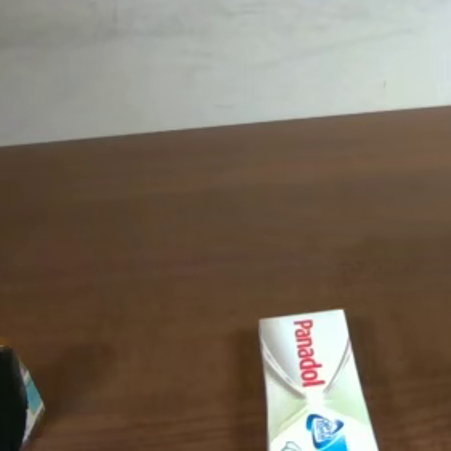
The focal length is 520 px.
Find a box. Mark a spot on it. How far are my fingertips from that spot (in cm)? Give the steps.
Where the fingertips would meet: at (275, 373), depth ~ 9.5 cm
Box: at (320, 426), depth ~ 23.9 cm
Forward = object depth - fingertip depth = 23.9 - 9.5 = 14.4 cm
Right of the fingertips ~ 1.9 cm
Down from the fingertips ~ 7.5 cm
Straight-line distance = sqrt(forward**2 + right**2 + down**2) = sqrt(14.4**2 + 1.9**2 + 7.5**2) = 16.3 cm
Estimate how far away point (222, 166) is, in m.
0.526
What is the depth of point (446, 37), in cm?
58.3
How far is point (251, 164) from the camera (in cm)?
52.6
